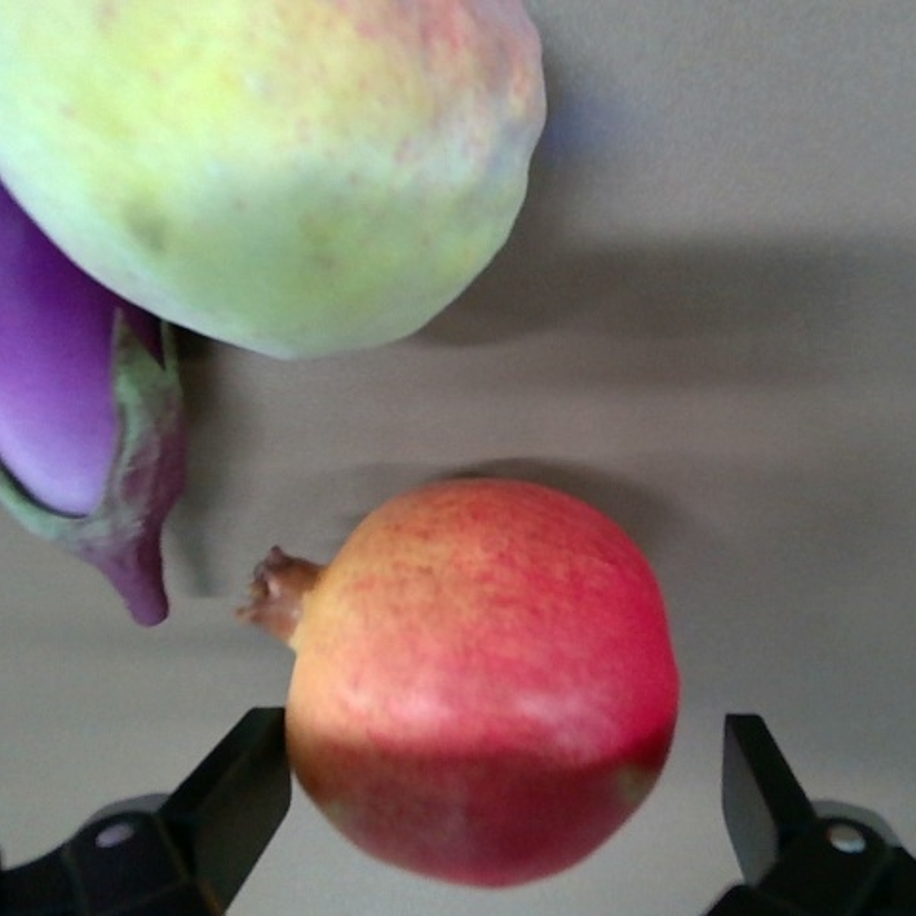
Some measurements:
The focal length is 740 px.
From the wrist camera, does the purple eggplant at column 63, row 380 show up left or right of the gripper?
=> Left, as far as I can tell.
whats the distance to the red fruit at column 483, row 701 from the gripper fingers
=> The fingertips are 0.057 m from the red fruit at column 483, row 701.
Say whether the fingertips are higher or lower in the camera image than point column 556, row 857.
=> In the camera image, the fingertips appear higher than point column 556, row 857.
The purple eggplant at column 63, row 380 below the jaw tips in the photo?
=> No.
